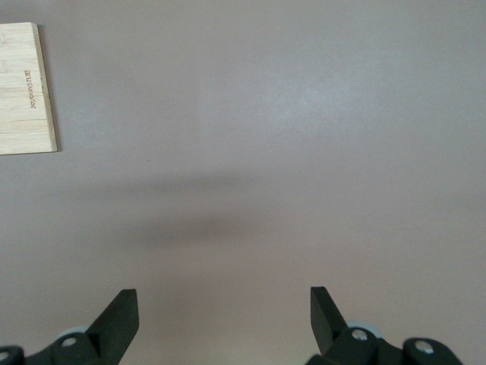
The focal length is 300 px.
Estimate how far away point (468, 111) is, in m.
0.539
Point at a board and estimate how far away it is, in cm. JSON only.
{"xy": [26, 114], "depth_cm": 55.4}
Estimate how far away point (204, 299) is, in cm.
63.2
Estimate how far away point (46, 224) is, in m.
0.616
